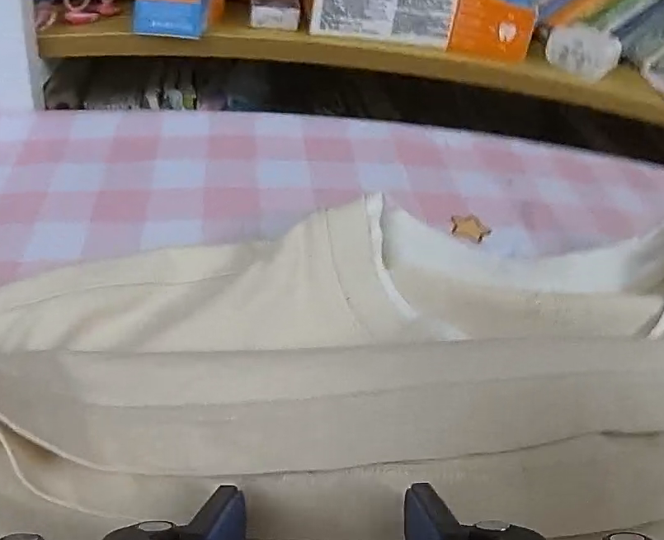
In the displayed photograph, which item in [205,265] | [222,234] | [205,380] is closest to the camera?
[205,380]

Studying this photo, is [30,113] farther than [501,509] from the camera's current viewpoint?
Yes

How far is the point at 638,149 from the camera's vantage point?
0.425m

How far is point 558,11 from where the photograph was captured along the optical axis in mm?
409

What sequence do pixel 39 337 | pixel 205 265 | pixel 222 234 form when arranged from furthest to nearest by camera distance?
1. pixel 222 234
2. pixel 205 265
3. pixel 39 337

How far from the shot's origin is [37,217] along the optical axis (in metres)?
0.262

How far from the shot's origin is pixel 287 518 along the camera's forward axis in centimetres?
14.9

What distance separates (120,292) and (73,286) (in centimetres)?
1.9

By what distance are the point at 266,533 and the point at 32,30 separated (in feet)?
1.045

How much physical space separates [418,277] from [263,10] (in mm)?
210

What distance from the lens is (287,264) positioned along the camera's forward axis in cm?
22.4

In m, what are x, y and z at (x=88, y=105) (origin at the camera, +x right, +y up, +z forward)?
(-0.159, 0.112, 0.376)

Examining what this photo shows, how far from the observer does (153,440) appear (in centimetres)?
15.1

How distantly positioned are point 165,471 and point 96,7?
32.6 centimetres

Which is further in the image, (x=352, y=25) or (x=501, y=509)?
(x=352, y=25)

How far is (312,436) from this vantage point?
16.2cm

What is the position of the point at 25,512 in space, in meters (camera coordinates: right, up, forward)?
(-0.079, -0.060, 0.135)

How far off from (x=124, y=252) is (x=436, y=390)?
146 millimetres

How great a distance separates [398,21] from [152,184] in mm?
183

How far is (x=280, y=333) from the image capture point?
0.205 metres

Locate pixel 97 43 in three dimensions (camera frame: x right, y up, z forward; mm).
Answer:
(-139, 140, 337)

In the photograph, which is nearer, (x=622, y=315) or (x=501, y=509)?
(x=501, y=509)

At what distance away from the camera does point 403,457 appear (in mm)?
164
